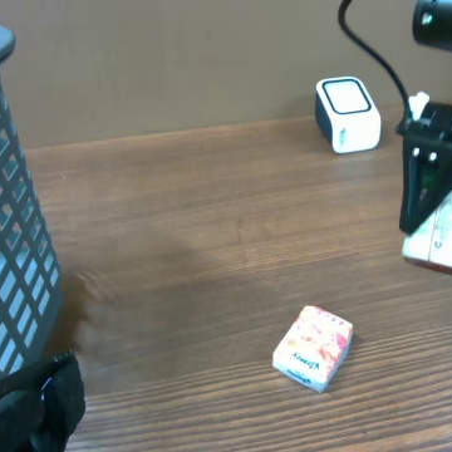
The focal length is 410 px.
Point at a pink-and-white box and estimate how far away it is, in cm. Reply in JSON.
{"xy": [310, 352], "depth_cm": 39.6}
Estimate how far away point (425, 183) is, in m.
0.314
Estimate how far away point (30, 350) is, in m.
0.374
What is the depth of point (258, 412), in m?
0.376
